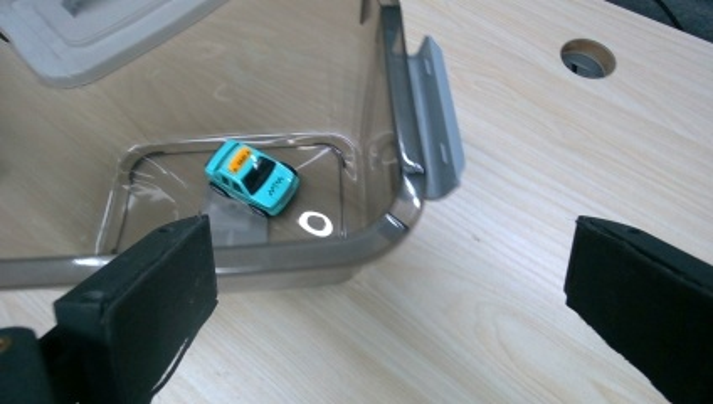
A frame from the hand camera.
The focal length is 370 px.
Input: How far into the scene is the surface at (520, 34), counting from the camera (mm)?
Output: Maybe 352 mm.
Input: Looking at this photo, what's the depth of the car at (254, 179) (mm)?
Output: Roughly 255 mm.
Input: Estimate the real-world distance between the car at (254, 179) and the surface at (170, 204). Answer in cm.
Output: Estimated: 7.9 cm.
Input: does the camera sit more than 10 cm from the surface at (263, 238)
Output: Yes.
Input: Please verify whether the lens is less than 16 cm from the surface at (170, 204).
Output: No.
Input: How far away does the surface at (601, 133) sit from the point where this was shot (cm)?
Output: I'd estimate 30.5 cm.
